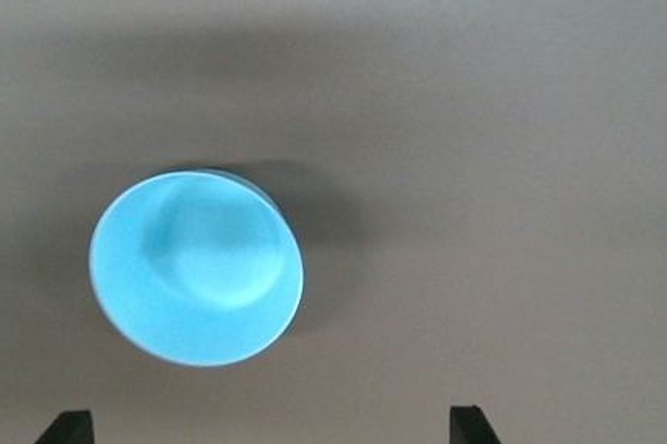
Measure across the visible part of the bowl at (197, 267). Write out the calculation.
True size ≈ 11.5 cm
Edges: (196, 172), (196, 365)
Size in pixels = 365 − 172 = 193 px
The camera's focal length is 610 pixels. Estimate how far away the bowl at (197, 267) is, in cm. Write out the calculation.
Depth = focal length × true size / size in pixels = 610 × 11.5 / 193 = 36.3 cm
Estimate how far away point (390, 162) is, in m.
0.359
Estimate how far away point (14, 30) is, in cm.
34.4
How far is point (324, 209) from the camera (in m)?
0.372
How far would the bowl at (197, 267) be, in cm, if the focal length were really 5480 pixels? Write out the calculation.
Depth = focal length × true size / size in pixels = 5480 × 11.5 / 193 = 326.5 cm
